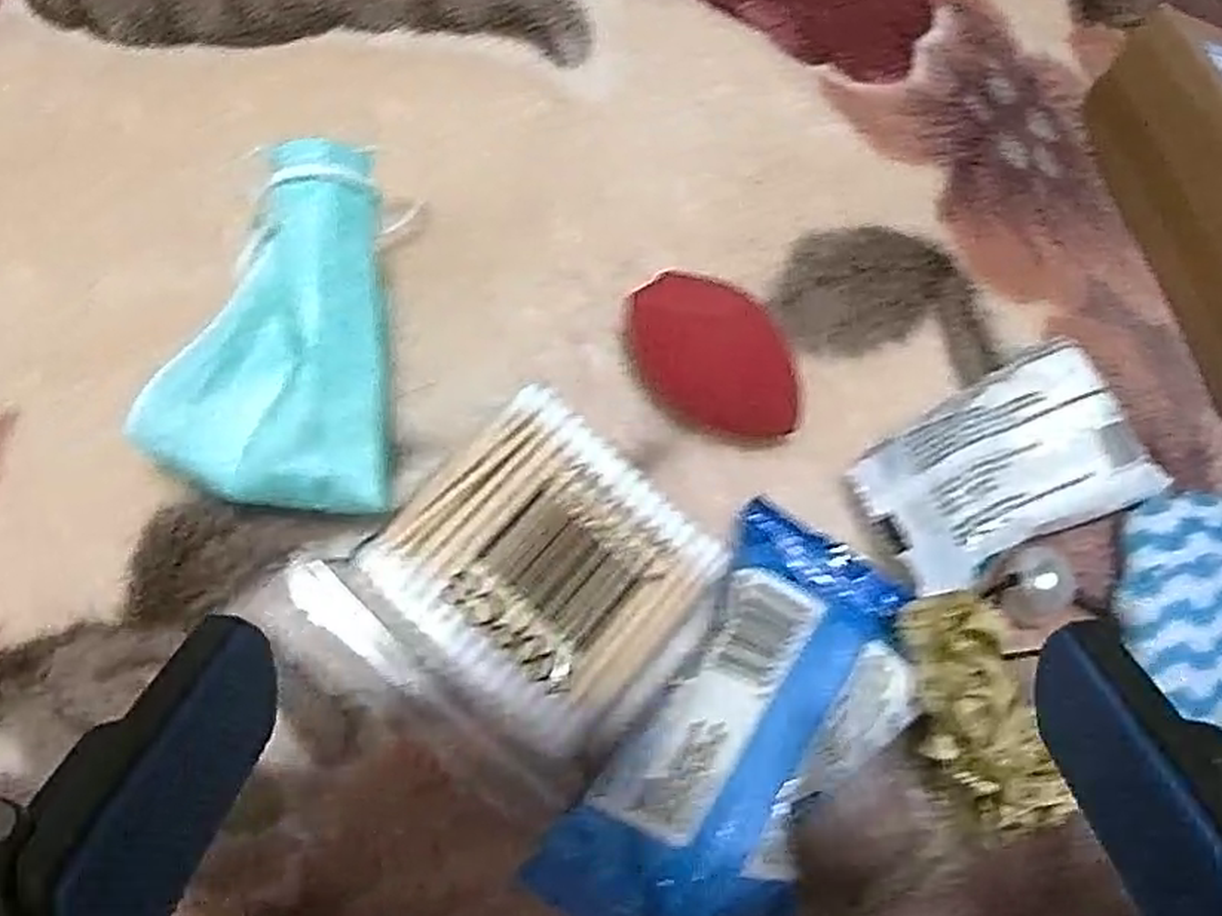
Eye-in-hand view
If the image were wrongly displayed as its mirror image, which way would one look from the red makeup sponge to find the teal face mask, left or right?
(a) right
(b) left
a
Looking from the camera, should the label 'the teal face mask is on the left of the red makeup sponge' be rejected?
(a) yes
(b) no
b
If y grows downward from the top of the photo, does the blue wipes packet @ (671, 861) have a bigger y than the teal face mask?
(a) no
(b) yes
b
